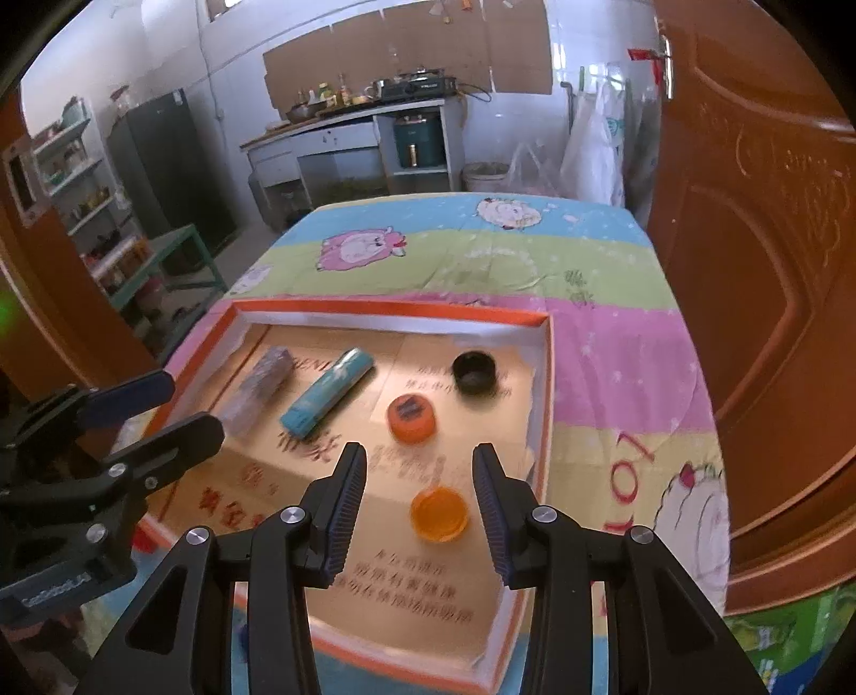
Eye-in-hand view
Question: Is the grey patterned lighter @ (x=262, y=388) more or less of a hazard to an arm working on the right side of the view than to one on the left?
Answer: Less.

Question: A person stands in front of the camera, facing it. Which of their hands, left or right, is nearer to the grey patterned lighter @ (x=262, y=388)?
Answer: Right.

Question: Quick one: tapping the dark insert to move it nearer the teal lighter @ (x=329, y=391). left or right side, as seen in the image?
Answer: Right.

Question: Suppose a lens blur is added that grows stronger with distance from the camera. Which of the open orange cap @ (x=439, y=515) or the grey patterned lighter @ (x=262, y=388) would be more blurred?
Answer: The grey patterned lighter.

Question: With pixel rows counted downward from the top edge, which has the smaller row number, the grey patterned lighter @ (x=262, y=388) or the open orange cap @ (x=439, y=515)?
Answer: The grey patterned lighter.

